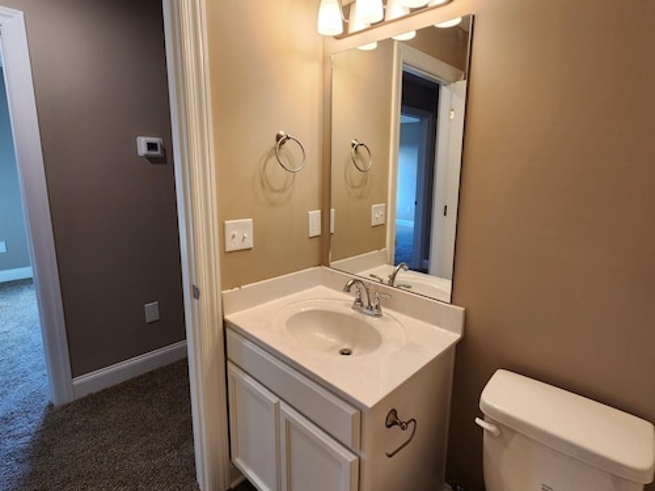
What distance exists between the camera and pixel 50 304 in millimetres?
2034

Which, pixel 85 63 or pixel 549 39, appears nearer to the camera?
pixel 549 39

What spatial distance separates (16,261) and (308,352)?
16.0ft

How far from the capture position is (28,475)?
171 cm

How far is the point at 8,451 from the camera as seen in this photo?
185 centimetres

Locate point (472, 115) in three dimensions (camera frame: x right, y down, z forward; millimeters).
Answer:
(494, -441, 1159)

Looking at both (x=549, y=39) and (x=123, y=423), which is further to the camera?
(x=123, y=423)

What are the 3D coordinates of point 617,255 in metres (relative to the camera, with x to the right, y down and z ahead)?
(0.81, 0.03, 0.95)

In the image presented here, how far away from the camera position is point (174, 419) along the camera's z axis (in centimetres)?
205

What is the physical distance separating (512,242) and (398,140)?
2.07 ft

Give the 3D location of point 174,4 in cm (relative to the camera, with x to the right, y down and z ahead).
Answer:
(-50, -81, 117)

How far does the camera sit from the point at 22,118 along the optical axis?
1818 millimetres

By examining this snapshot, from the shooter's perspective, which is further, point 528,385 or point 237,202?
point 237,202

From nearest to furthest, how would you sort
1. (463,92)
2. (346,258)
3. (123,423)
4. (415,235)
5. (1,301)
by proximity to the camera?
(463,92)
(415,235)
(346,258)
(123,423)
(1,301)

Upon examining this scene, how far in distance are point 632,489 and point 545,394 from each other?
0.86ft

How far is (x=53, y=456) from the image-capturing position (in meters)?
1.82

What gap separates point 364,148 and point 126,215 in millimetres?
1566

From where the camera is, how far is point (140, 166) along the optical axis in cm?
225

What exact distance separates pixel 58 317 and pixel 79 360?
312mm

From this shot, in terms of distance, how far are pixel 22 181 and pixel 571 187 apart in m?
2.43

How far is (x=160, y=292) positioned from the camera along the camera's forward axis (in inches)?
97.3

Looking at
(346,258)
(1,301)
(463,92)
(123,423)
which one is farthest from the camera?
(1,301)

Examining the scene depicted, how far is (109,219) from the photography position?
7.18 ft
